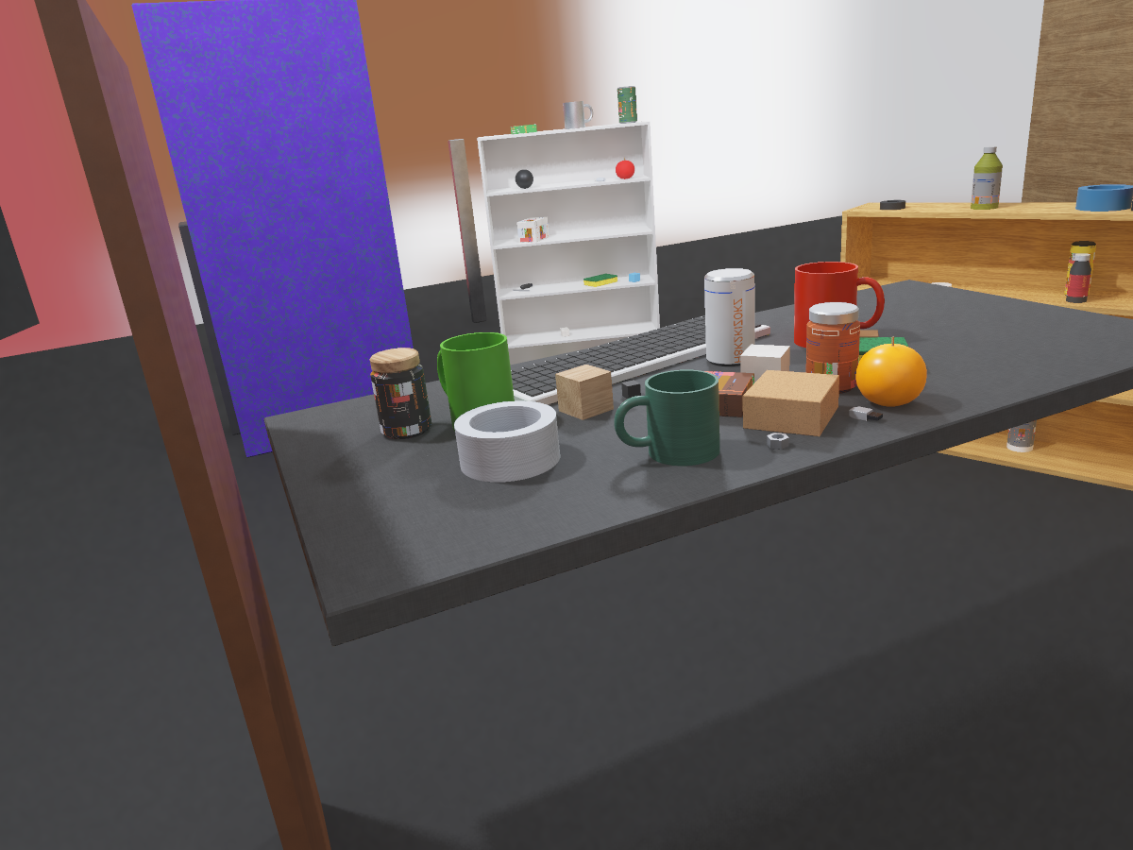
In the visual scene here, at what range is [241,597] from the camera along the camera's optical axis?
1.866ft

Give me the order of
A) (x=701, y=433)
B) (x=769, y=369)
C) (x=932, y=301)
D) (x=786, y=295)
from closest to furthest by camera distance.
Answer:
(x=701, y=433) < (x=769, y=369) < (x=932, y=301) < (x=786, y=295)

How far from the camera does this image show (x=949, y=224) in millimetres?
2249

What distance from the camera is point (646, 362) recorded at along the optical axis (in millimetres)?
1096

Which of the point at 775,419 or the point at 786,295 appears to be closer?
the point at 775,419

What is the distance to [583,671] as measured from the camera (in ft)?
5.05

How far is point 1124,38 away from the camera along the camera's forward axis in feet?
14.33

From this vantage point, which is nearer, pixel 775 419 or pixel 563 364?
pixel 775 419

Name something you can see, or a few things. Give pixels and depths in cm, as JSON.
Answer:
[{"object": "nut", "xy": [777, 441], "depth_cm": 81.9}, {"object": "mug", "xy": [475, 371], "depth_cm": 90.7}]

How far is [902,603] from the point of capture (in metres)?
1.65

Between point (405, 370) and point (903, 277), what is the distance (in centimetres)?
192.3

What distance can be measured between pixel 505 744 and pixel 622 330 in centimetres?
199.3

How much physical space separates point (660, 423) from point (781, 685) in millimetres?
860

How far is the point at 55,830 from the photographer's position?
4.224ft

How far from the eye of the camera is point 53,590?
200.9 centimetres

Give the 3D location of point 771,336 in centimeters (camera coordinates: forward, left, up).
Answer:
(120.6, -30.9, 13.3)

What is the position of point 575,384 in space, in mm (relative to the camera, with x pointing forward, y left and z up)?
(941, -11, 47)

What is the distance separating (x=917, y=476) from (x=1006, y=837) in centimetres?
118.3
